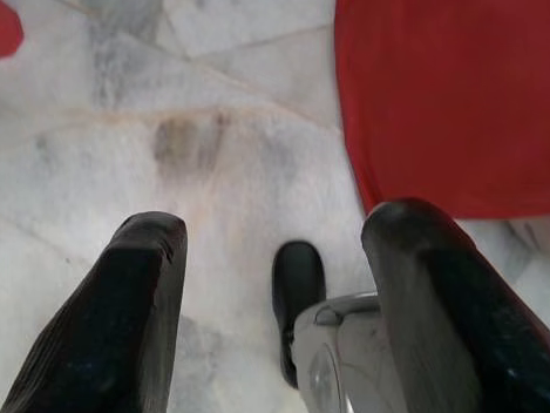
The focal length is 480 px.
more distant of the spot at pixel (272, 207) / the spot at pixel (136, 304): the spot at pixel (272, 207)
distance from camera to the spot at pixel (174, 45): 0.643 m
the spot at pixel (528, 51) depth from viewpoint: 0.397 m
